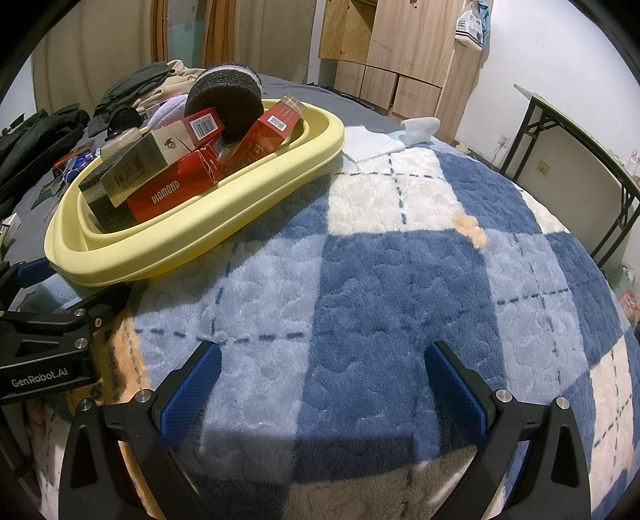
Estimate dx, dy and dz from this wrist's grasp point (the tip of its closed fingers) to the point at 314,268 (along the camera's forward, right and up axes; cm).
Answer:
(0.8, -0.7, 4.0)

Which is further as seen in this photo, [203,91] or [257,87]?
[257,87]

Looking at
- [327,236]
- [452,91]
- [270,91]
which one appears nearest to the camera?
[327,236]

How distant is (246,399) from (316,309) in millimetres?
56

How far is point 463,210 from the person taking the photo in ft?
0.552

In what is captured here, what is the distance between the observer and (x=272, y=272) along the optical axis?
135 mm

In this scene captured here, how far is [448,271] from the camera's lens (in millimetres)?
135

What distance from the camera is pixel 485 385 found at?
0.235 feet

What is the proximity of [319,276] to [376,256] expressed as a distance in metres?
0.036

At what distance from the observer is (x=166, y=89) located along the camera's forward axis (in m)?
0.320

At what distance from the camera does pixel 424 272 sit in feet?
0.443

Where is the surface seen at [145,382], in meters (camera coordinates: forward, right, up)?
(0.092, -0.090, -0.055)

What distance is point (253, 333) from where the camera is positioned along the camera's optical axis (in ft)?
0.377

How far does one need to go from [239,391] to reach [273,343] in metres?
0.029

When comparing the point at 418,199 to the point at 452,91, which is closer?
the point at 418,199

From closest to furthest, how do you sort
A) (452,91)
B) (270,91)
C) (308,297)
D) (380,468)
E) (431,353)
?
(380,468)
(431,353)
(308,297)
(270,91)
(452,91)

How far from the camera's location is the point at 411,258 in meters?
0.140

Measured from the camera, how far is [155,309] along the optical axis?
116 mm

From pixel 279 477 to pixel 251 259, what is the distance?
115 millimetres

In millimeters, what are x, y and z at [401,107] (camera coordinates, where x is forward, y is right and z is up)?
(1400, 548, 1192)

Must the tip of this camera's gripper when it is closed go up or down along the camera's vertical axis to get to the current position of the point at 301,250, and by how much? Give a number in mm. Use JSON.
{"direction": "up", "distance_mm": 51}

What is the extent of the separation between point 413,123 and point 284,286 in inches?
9.01

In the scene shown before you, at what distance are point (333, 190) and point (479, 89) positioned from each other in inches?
77.52

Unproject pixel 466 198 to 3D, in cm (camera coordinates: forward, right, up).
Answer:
(17.7, 12.1, 6.5)

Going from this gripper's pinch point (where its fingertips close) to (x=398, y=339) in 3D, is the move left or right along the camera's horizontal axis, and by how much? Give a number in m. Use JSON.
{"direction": "right", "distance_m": 0.035}

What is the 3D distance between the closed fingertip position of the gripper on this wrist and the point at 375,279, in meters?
0.044

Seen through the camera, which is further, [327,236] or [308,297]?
[327,236]
